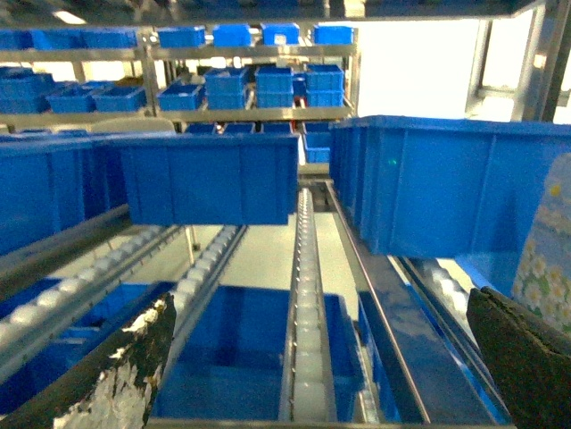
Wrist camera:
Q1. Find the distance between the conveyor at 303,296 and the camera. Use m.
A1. 0.412 m

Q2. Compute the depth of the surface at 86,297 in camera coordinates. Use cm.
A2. 45.0 cm

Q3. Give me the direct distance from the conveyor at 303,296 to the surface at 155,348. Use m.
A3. 0.334 m

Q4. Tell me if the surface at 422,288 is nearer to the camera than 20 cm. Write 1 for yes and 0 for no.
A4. 0

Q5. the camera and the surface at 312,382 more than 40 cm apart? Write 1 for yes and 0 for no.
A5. 0

